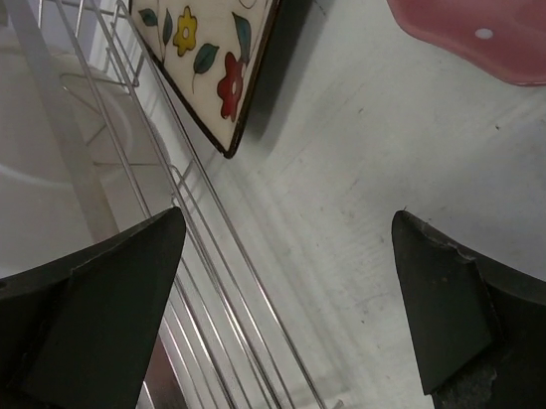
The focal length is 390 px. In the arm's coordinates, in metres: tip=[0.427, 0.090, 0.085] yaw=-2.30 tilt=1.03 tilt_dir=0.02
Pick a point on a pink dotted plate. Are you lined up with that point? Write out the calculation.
Pink dotted plate: at (524, 4)
Going straight down, the gripper lands at: (396, 191)
Gap right in the picture ≈ 0.054 m
Gap up in the picture ≈ 0.079 m
Picture right, in the arm's axes = (cos(yaw), sin(yaw)) = (cos(-2.30), sin(-2.30)) = (-0.666, -0.746)
Picture up, in the arm's axes = (-sin(yaw), cos(yaw)) = (0.746, -0.666)
Move = gap right * picture right + gap up * picture up = 0.054 * (-0.666, -0.746) + 0.079 * (0.746, -0.666) = (0.023, -0.093) m
New position = tip + move = (0.427, 0.090) + (0.023, -0.093) = (0.450, -0.003) m
Length of the move = sqrt(0.023^2 + (-0.093)^2) = 0.096 m
Lined up (within 0.02 m)? 0.096 >= 0.02, so no
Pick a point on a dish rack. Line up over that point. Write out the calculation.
Dish rack: at (226, 351)
Going straight down, the gripper lands at: (396, 191)
Gap right in the picture ≈ -0.170 m
Gap up in the picture ≈ -0.185 m
Picture right, in the arm's axes = (cos(yaw), sin(yaw)) = (cos(-2.30), sin(-2.30)) = (-0.666, -0.746)
Picture up, in the arm's axes = (-sin(yaw), cos(yaw)) = (0.746, -0.666)
Move = gap right * picture right + gap up * picture up = -0.170 * (-0.666, -0.746) + (-0.185) * (0.746, -0.666) = (-0.025, 0.250) m
New position = tip + move = (0.427, 0.090) + (-0.025, 0.250) = (0.402, 0.340) m
Length of the move = sqrt((-0.025)^2 + 0.250^2) = 0.251 m
Lined up before moving (within 0.02 m)? 0.251 >= 0.02, so no
